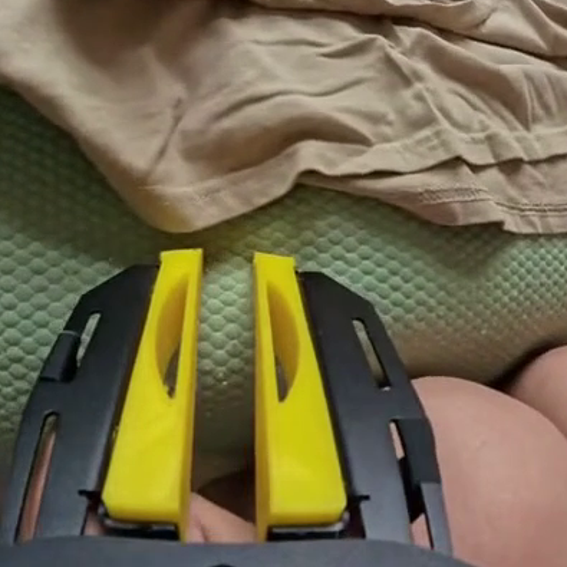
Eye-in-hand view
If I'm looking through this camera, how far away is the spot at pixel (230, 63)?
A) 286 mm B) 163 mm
B
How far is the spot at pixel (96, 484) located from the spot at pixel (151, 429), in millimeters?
15 mm
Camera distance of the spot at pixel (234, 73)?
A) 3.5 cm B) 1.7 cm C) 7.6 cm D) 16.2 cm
D
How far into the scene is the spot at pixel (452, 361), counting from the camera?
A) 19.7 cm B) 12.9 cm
A
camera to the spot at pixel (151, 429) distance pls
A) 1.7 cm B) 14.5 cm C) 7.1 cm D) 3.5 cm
C
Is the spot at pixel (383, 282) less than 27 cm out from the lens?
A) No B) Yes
B
